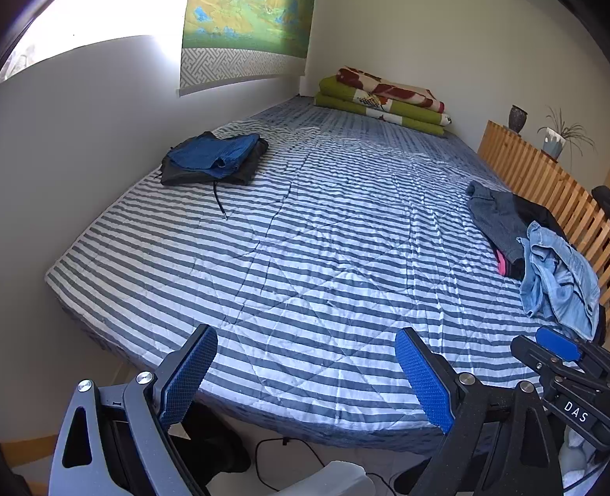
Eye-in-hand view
**Camera distance of the surface at (x=291, y=268)?
(A) 16 inches
(B) 4 inches
(C) 8 inches
(D) 31 inches**
A

**How far is the surface at (x=370, y=62) from where the picture was taken?
(A) 57 inches
(B) 97 inches**
A

**Find the real distance, not the image one, between the surface at (x=431, y=81) and the surface at (x=370, y=62).
(A) 19 inches
(B) 29 inches**
A

